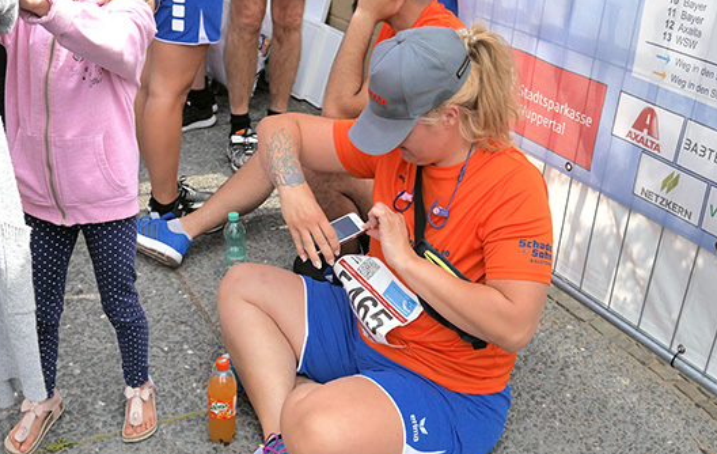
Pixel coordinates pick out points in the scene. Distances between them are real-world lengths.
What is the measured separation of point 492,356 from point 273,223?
1.81 m

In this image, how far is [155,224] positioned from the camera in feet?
11.9

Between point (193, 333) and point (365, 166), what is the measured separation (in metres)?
1.03

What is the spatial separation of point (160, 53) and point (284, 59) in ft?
3.67

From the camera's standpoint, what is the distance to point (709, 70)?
9.13 ft

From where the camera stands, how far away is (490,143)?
7.72ft

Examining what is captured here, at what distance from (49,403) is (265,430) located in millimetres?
732

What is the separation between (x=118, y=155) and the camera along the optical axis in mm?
2339

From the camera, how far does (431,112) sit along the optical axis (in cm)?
224

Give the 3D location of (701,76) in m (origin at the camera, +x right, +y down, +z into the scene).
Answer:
(1.14, -0.50, 2.81)

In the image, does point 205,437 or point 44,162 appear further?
point 205,437

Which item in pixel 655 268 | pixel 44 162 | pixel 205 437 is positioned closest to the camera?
pixel 44 162

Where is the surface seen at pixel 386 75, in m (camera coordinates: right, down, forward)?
(0.07, -0.40, 2.20)

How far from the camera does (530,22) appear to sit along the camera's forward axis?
11.5 feet

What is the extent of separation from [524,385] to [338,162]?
1.09 meters

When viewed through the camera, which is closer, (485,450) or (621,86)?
(485,450)

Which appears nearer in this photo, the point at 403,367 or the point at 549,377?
the point at 403,367

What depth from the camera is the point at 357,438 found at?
2286mm

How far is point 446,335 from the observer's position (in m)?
2.46

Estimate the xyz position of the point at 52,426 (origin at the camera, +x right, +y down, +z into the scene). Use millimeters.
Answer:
(-1010, 656, 2664)

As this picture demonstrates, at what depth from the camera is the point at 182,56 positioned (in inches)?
145

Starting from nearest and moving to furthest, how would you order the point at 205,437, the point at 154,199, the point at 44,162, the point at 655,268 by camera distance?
the point at 44,162
the point at 205,437
the point at 655,268
the point at 154,199

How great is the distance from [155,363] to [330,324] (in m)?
0.74
